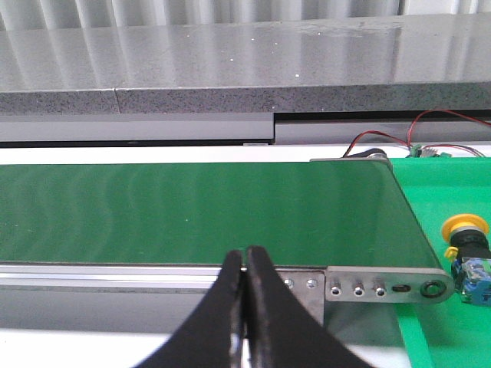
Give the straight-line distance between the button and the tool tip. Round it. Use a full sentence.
The button is located 0.26 m from the end effector's fingertips.
